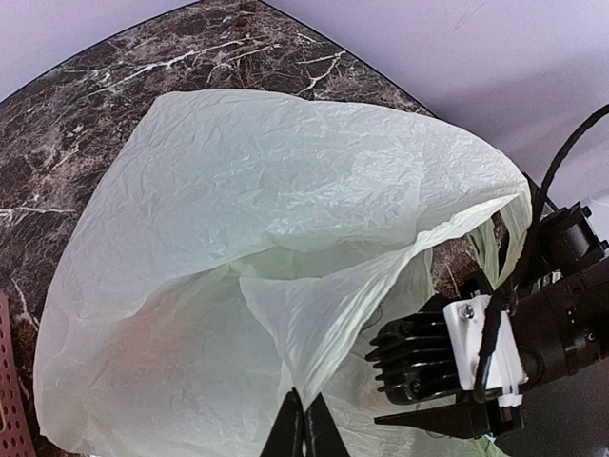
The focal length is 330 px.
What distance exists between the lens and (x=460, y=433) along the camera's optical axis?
0.463 ft

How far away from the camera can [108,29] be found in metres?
0.441

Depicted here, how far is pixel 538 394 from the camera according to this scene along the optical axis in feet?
1.080

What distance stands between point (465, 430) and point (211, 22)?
2.147ft

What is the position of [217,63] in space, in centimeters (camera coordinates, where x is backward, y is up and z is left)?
(-45.0, 25.7, 12.1)

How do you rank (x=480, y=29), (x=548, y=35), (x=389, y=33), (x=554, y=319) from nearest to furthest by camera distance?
(x=554, y=319)
(x=548, y=35)
(x=480, y=29)
(x=389, y=33)

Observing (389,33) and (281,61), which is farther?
(389,33)

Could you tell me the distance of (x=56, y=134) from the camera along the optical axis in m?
0.338

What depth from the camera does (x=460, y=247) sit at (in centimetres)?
39.9

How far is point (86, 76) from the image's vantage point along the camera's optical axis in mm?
389

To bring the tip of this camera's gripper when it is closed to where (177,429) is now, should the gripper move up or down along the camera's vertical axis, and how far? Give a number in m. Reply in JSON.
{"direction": "down", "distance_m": 0.082}

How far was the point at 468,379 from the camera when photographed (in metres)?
0.098

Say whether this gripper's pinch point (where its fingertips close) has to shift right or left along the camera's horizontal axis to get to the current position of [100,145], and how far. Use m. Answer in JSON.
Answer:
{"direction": "left", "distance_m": 0.246}

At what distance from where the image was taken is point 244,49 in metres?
0.478

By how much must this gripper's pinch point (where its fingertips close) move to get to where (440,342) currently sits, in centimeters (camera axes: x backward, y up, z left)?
(-1.9, 1.1, -5.2)

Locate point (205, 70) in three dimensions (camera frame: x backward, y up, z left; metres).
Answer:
(-0.436, 0.237, 0.136)

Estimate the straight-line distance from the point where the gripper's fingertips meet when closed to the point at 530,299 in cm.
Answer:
15.1

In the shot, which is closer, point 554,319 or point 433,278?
point 554,319

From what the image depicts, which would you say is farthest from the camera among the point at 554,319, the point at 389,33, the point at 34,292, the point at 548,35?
the point at 389,33

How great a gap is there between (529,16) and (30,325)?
0.768m

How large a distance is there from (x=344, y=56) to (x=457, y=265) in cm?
40.3

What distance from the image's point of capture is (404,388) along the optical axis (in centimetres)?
10.3

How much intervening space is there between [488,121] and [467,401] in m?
0.536

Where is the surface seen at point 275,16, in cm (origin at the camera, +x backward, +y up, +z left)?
(-54.8, 41.9, 4.1)

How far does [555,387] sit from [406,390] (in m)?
0.454

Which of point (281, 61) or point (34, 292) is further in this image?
point (281, 61)

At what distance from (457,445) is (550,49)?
0.553 meters
